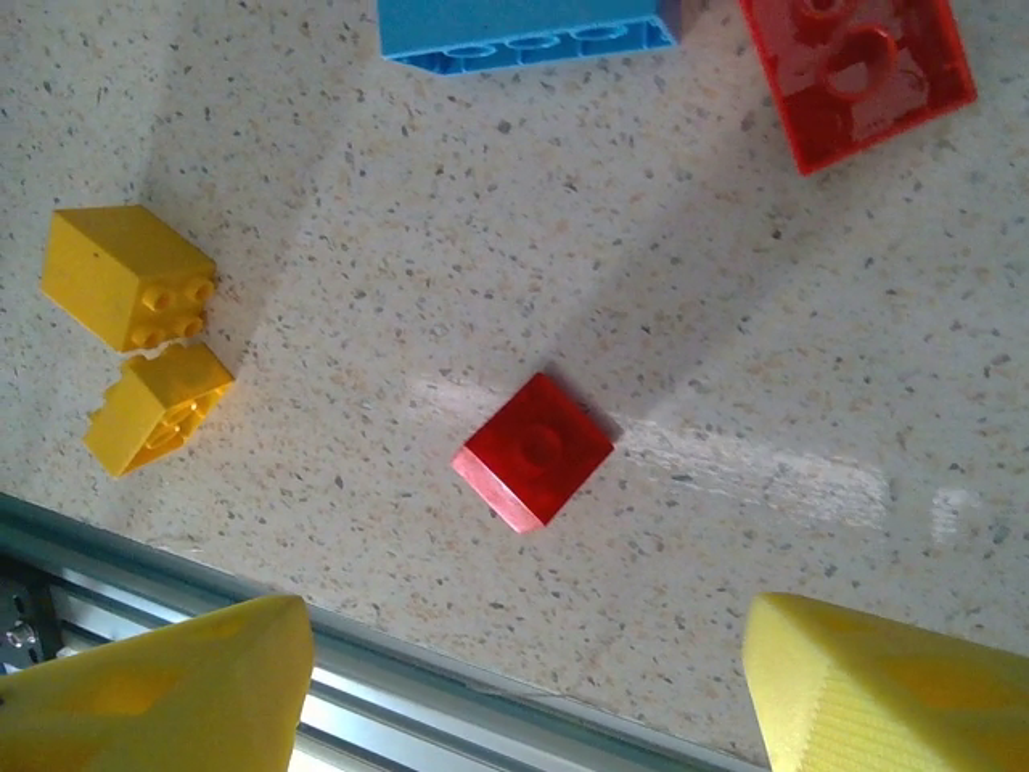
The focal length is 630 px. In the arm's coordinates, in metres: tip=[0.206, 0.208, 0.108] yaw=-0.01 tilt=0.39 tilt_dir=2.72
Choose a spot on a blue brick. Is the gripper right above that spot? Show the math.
Blue brick: pixel (444, 36)
Going straight down, the gripper lands at: (647, 414)
Offset right in the picture ~ -0.043 m
Offset up in the picture ~ 0.095 m
Picture right, in the arm's axes = (cos(yaw), sin(yaw)) = (cos(-0.01), sin(-0.01)) = (1.000, -0.010)
Picture up, in the arm's axes = (-sin(yaw), cos(yaw)) = (0.010, 1.000)
Move = offset right * picture right + offset up * picture up = -0.043 * (1.000, -0.010) + 0.095 * (0.010, 1.000) = (-0.042, 0.095) m
New position = tip + move = (0.206, 0.208) + (-0.042, 0.095) = (0.164, 0.303) m
Distance to move = sqrt((-0.042)**2 + 0.095**2) = 0.104 m
Lined up (within 0.02 m)? 0.104 >= 0.02, so no
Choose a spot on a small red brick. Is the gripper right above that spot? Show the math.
Small red brick: pixel (534, 454)
Going straight down, the gripper lands at: (647, 414)
Offset right in the picture ~ -0.028 m
Offset up in the picture ~ -0.008 m
Picture right, in the arm's axes = (cos(yaw), sin(yaw)) = (cos(-0.01), sin(-0.01)) = (1.000, -0.010)
Picture up, in the arm's axes = (-sin(yaw), cos(yaw)) = (0.010, 1.000)
Move = offset right * picture right + offset up * picture up = -0.028 * (1.000, -0.010) + (-0.008) * (0.010, 1.000) = (-0.028, -0.008) m
New position = tip + move = (0.206, 0.208) + (-0.028, -0.008) = (0.178, 0.200) m
Distance to move = sqrt((-0.028)**2 + (-0.008)**2) = 0.029 m
Lined up (within 0.02 m)? 0.029 >= 0.02, so no
